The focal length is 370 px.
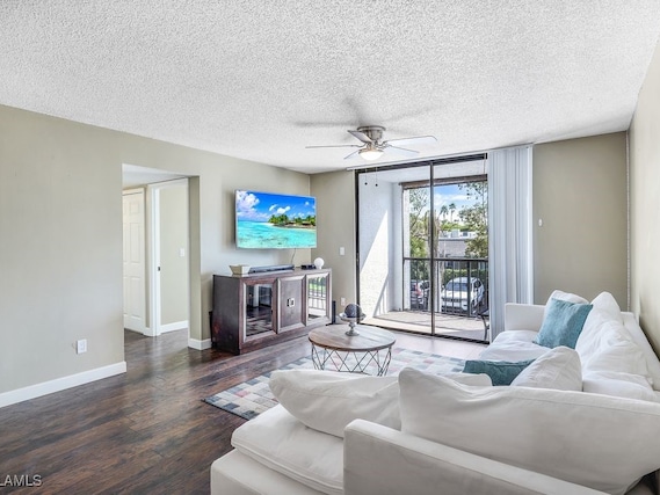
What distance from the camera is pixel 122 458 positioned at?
219cm

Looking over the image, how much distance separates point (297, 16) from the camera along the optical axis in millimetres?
1764

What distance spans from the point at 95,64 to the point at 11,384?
2.54 m

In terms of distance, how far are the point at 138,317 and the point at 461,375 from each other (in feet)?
16.4

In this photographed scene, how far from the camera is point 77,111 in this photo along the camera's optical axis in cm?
306

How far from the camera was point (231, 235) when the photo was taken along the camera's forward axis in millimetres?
4768

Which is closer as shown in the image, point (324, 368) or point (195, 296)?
point (324, 368)

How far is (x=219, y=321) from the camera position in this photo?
4.37 metres

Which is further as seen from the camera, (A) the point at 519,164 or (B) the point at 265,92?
(A) the point at 519,164

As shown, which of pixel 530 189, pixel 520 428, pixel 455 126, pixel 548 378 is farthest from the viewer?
pixel 530 189

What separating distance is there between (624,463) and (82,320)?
12.7 ft

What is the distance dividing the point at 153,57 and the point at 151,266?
3.32 meters

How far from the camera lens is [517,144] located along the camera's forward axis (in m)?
4.13

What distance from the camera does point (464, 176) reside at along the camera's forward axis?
5438mm

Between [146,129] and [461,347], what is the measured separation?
417 centimetres

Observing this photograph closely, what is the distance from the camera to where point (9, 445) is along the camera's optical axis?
234 centimetres

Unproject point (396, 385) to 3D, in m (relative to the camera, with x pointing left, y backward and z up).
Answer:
(-0.22, -1.26, -0.47)

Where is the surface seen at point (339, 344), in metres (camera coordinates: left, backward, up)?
(-0.07, -2.92, -0.77)

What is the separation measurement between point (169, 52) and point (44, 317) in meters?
2.47

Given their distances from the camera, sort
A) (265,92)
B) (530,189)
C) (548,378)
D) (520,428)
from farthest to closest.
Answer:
(530,189), (265,92), (548,378), (520,428)

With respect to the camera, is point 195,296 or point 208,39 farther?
point 195,296

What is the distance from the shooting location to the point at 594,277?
382cm

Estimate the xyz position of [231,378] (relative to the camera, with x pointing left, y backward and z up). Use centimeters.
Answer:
(91, -343, -121)
